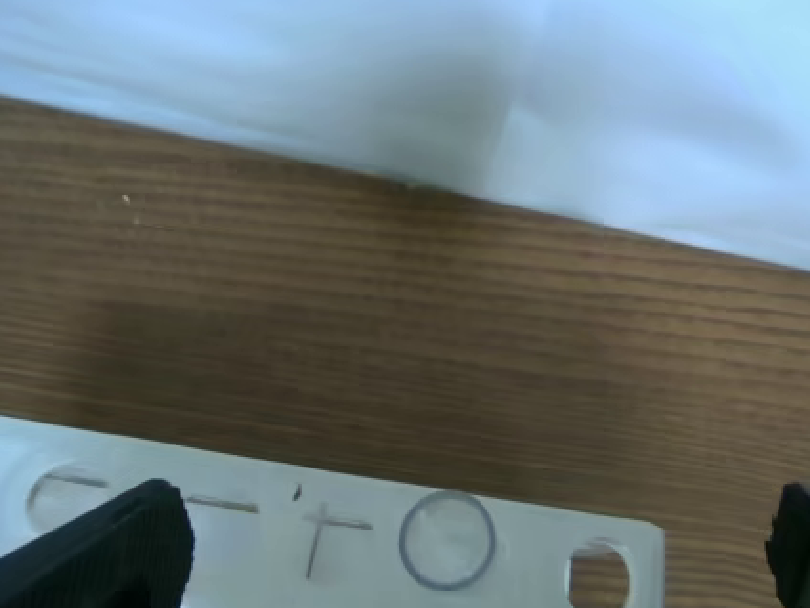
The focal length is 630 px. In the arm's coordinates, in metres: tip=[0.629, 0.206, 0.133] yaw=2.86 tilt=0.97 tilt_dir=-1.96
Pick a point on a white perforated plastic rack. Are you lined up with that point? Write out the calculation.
White perforated plastic rack: pixel (363, 572)
Going straight down, the gripper lands at: (420, 584)
Offset right in the image ~ -0.020 m
Offset up in the image ~ 0.003 m
Image right, in the arm's axes = (cos(yaw), sin(yaw)) = (cos(2.86), sin(2.86)) = (-0.961, 0.278)
Image up, in the arm's axes = (-sin(yaw), cos(yaw)) = (-0.278, -0.961)
Move = offset right * image right + offset up * image up = -0.020 * (-0.961, 0.278) + 0.003 * (-0.278, -0.961) = (0.018, -0.008) m
Goal = tip + move = (0.629, 0.206) + (0.018, -0.008) = (0.647, 0.198) m
Length of the move = sqrt(0.018**2 + (-0.008)**2) = 0.01970 m
Lined up (within 0.02 m)? 0.01970 < 0.02, so yes
